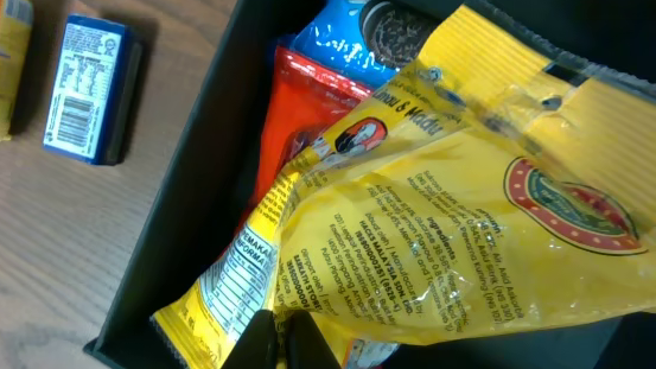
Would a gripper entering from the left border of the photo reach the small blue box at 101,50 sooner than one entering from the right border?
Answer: yes
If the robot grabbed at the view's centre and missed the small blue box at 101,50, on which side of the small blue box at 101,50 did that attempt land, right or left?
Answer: right
